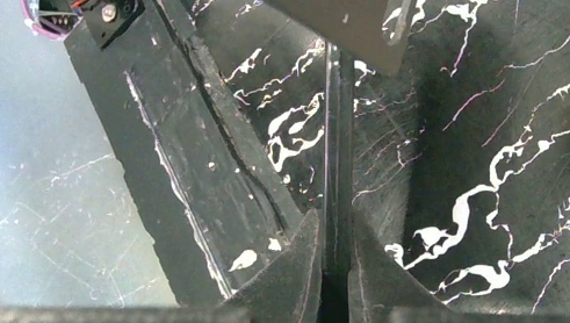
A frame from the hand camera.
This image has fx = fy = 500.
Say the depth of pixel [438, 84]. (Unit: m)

0.351

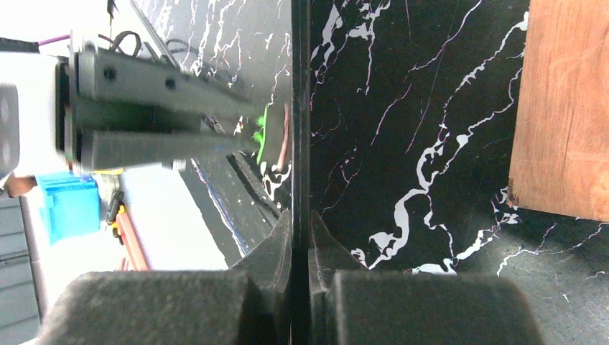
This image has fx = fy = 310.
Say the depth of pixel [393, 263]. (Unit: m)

0.240

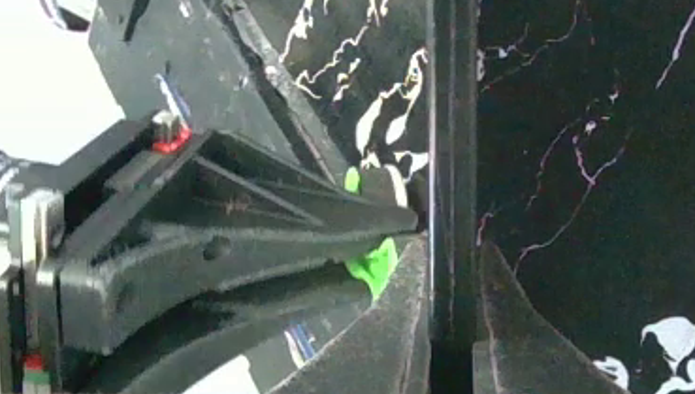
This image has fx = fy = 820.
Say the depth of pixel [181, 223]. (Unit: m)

0.257

